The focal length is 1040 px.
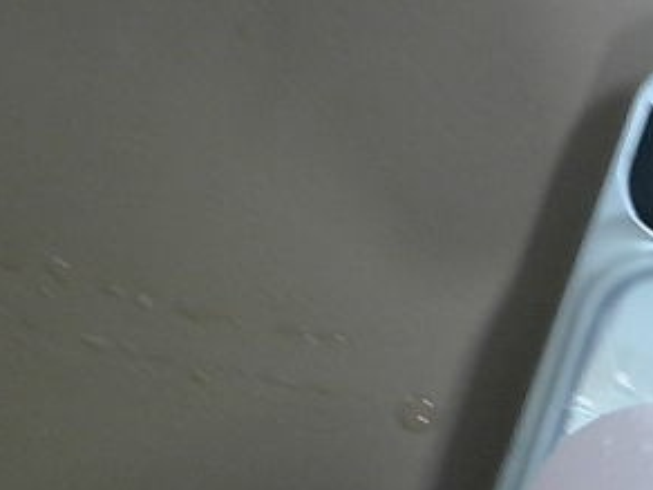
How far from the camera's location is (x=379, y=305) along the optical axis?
29.9cm

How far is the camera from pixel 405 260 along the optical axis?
296 millimetres

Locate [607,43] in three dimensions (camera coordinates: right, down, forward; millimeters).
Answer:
(79, -57, 286)

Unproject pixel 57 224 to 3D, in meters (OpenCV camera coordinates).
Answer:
(-0.073, -0.006, 0.297)

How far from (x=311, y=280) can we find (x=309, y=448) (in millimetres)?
49

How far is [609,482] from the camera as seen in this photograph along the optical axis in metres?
0.177

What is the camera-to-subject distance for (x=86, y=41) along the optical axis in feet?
0.950

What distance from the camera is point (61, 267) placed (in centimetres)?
29.9

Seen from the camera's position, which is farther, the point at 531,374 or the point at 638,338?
the point at 531,374

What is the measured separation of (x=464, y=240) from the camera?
11.62 inches

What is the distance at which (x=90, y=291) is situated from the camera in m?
0.300

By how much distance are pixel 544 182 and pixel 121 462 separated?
14.3 centimetres

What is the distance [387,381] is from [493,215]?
5.6 centimetres

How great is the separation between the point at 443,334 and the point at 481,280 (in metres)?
0.019

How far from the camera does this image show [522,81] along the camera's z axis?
288 mm

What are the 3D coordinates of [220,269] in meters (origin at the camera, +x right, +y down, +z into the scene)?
(-0.029, 0.007, 0.298)

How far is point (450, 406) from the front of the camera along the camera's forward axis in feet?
0.993

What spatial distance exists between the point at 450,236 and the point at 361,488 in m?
0.078

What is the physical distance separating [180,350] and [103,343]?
0.068 feet

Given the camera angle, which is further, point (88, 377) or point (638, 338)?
point (88, 377)

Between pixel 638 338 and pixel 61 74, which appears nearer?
pixel 638 338
